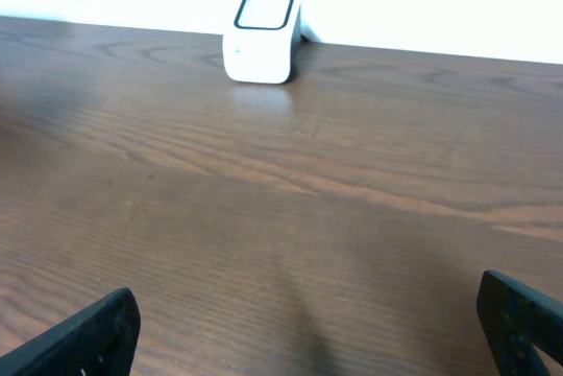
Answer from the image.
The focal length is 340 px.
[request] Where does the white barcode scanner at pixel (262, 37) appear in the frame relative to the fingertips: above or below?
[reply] above
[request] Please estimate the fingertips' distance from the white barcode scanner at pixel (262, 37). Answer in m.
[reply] roughly 0.386m
